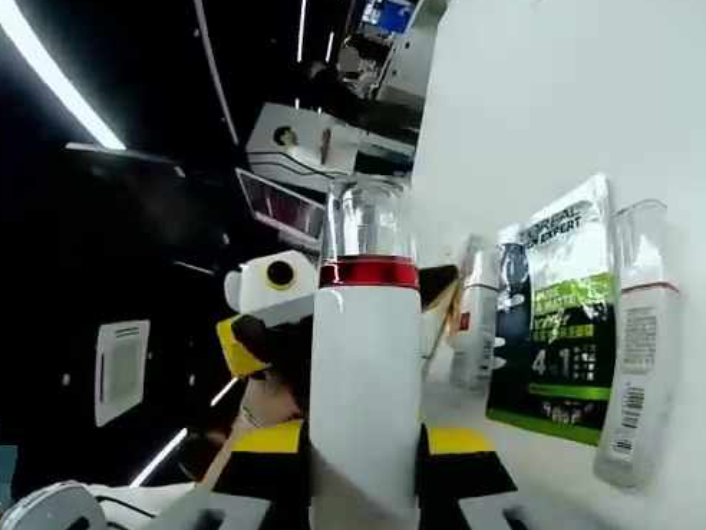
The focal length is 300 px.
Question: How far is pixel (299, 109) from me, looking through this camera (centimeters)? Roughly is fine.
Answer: 477 cm from the camera.

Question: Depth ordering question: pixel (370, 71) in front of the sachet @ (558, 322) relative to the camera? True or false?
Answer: false

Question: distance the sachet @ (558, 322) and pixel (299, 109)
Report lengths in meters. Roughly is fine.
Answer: The distance is about 5.48 m.

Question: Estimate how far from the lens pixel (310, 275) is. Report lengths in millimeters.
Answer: It's 250 mm away.

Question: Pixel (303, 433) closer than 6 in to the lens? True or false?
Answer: true

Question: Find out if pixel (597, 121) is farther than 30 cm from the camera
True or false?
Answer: false

